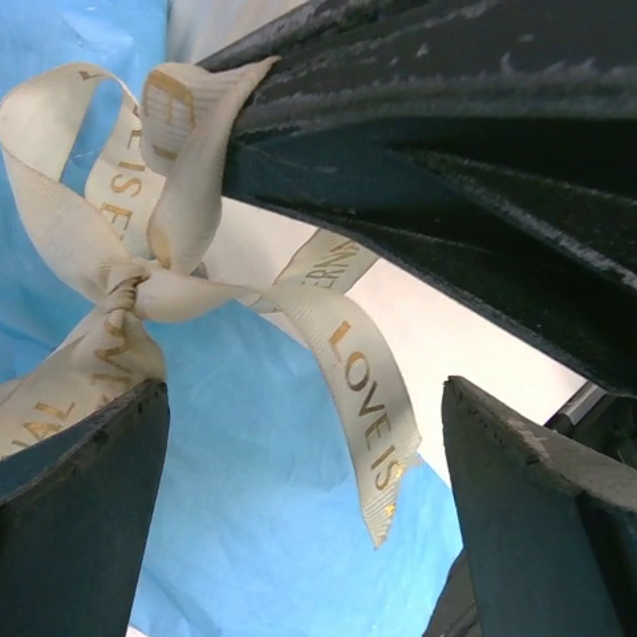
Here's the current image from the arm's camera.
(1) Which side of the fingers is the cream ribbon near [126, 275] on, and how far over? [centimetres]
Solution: left 4.0 centimetres
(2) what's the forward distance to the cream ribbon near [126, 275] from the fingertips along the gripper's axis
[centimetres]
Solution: 1.2 centimetres
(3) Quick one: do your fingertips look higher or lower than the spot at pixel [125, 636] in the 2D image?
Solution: higher
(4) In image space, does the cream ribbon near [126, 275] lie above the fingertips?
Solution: yes
